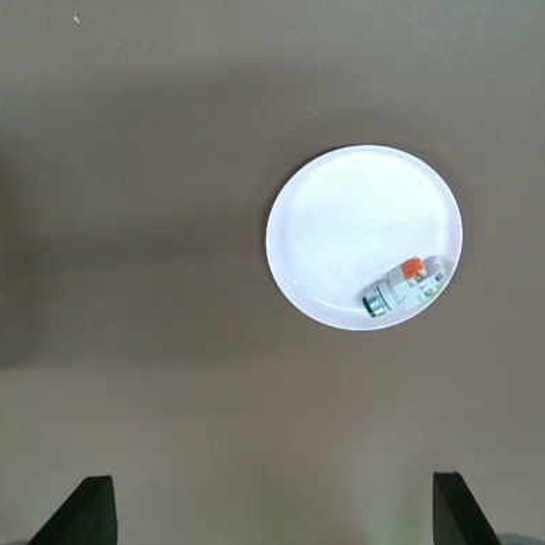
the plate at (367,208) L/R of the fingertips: Right.
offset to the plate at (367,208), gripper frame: 6.8 cm right, then 9.4 cm up, then 35.7 cm forward.
